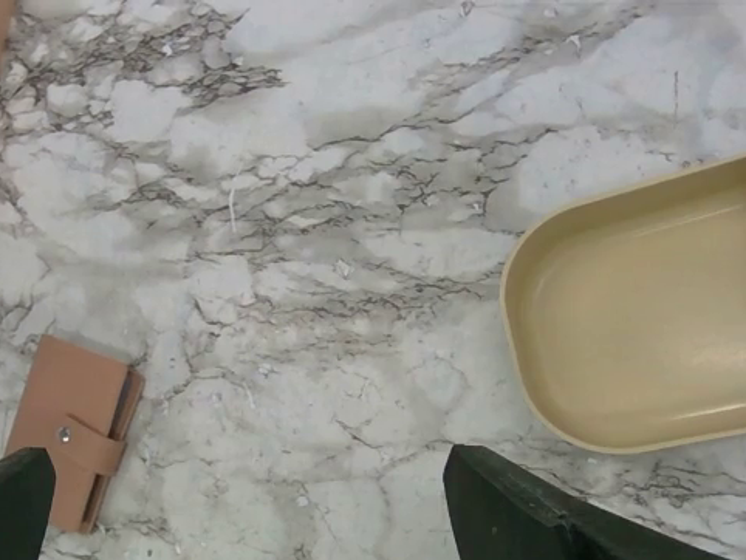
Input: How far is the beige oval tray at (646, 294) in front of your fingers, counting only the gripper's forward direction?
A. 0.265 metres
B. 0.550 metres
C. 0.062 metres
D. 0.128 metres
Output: D
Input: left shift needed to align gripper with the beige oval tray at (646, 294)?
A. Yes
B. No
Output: B
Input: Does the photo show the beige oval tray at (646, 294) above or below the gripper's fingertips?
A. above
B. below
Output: A
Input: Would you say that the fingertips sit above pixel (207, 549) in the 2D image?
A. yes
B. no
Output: A
